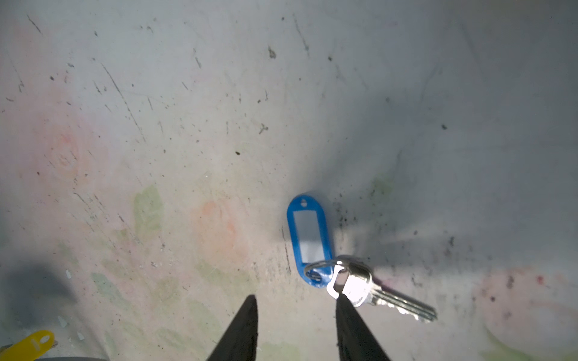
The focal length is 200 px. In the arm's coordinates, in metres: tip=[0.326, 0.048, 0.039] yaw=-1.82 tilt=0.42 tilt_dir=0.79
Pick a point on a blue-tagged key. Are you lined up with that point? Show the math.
Blue-tagged key: pixel (306, 216)
Going straight down, the gripper lands at: (307, 272)
Error right in the image ≈ -0.002 m
Error up in the image ≈ 0.032 m
Image right, in the arm's axes = (cos(yaw), sin(yaw)) = (cos(-1.82), sin(-1.82)) = (-0.247, -0.969)
Image up, in the arm's axes = (-sin(yaw), cos(yaw)) = (0.969, -0.247)
Move = error right × image right + error up × image up = -0.002 × (-0.247, -0.969) + 0.032 × (0.969, -0.247) = (0.032, -0.006) m
Target = tip + move = (0.326, 0.048) + (0.032, -0.006) = (0.358, 0.042) m
Length of the move = √(0.032² + (-0.006)²) = 0.033 m
Lined up (within 0.02 m)? 0.033 ≥ 0.02, so no
